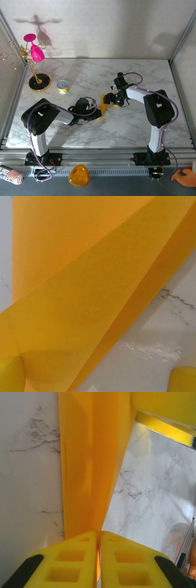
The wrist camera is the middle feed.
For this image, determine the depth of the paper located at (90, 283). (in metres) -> The camera is 0.080 m from the paper located at (90, 283).
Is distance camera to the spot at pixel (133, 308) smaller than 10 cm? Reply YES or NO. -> YES.
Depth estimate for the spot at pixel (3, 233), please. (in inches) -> It's roughly 4.4 in from the lens.
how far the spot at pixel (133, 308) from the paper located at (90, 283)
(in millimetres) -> The distance is about 19 mm.
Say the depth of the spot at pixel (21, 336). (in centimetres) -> Somewhere near 9.8 cm.
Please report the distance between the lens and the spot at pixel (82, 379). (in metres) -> Close to 0.112 m.
